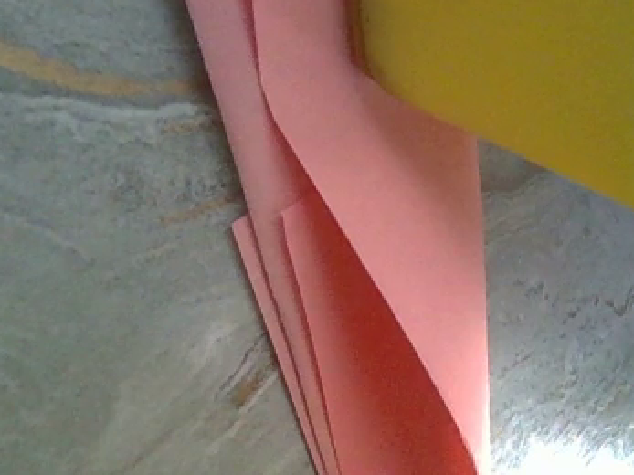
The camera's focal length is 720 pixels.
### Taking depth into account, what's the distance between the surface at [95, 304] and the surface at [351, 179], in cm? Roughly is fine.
They're about 3 cm apart.

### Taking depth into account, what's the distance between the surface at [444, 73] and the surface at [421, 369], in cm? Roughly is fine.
They're about 4 cm apart.

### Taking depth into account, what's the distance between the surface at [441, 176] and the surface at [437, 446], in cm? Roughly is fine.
They're about 4 cm apart.

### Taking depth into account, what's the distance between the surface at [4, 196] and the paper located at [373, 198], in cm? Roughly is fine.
They're about 4 cm apart.

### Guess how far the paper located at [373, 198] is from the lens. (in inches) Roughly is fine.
Roughly 4 in from the viewpoint.

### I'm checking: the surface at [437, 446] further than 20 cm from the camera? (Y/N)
N

